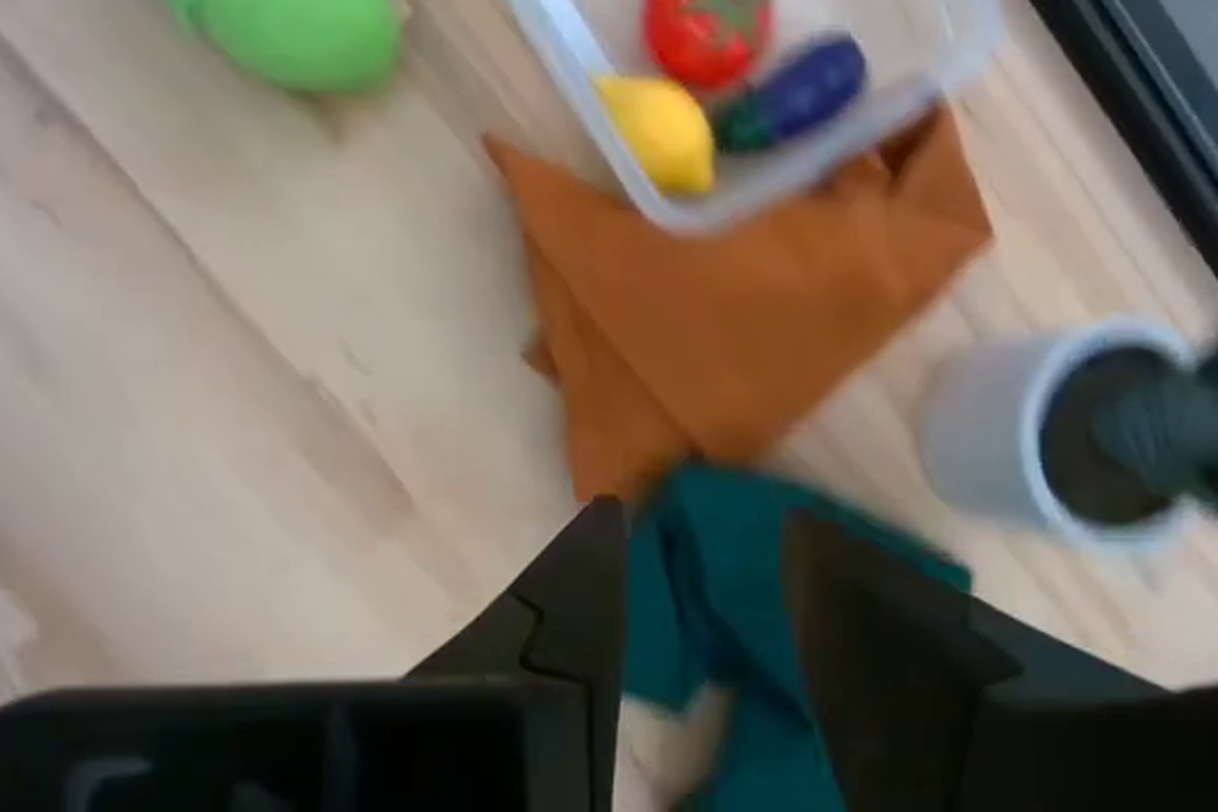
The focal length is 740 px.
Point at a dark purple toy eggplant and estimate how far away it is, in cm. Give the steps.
Position in the image: (810, 90)
Edges: (724, 152), (859, 51)
Span in pixels = sqrt((859 - 724)**2 + (152 - 51)**2) = 169 px
True span ~ 7.0 cm
Distance from the camera = focal length * true span / span in pixels = 740 * 7.0 / 169 = 30.7 cm
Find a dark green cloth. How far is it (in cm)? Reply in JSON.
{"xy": [710, 632], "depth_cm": 30.8}
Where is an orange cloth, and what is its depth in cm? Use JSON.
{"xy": [705, 331], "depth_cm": 28.5}
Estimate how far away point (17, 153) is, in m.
0.287
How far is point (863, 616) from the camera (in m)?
0.077
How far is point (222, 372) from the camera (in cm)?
30.1
